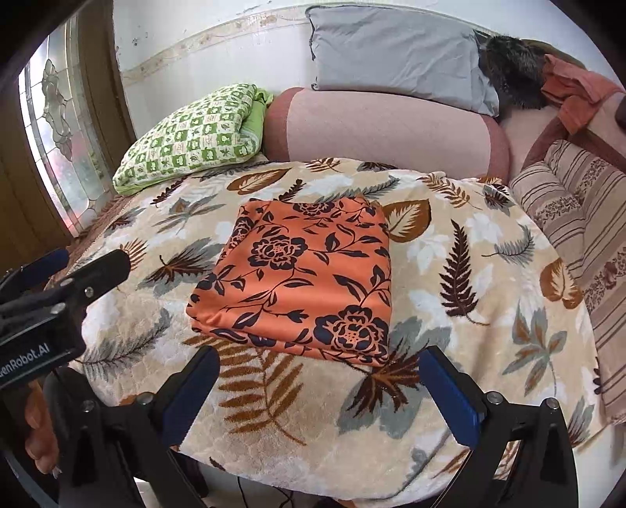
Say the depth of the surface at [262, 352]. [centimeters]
About 26.7 centimeters.
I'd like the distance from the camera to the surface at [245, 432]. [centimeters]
It's 20.6 centimeters away.
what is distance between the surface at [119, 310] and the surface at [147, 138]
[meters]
~0.600 meters
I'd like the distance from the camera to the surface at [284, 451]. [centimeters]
Estimated at 19.3 centimeters.
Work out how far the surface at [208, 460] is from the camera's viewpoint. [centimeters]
I'd estimate 18.3 centimeters.
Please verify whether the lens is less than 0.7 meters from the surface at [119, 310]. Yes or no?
yes
